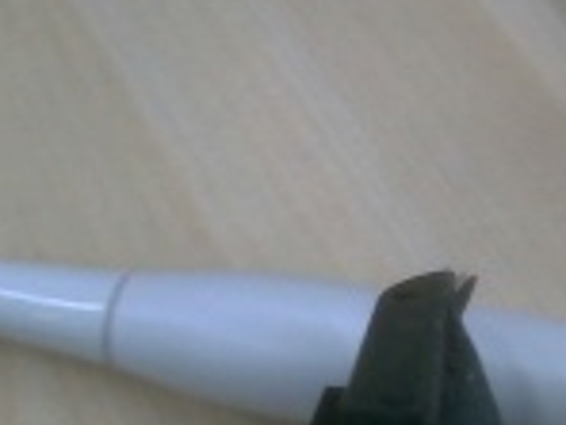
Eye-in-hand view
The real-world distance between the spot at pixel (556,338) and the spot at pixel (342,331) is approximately thirty-six millimetres.
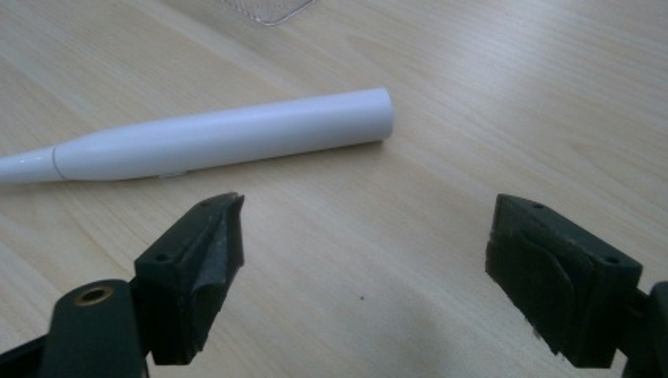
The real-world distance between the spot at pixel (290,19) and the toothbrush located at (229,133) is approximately one hundred eighteen millimetres.
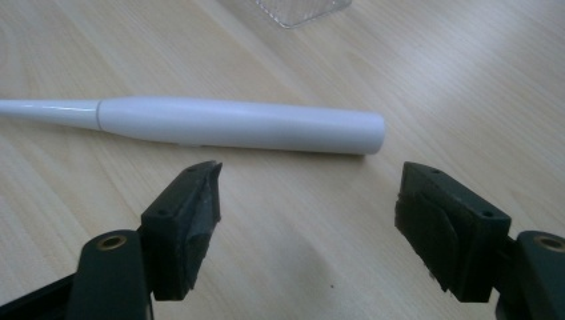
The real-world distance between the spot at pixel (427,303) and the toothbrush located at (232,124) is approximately one hundred thirty-seven millimetres.
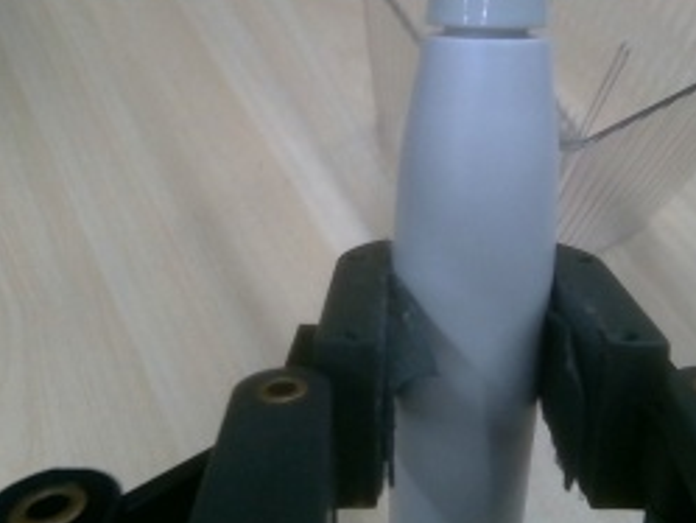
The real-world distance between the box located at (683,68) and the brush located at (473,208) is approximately one hundred fifty-seven millimetres.
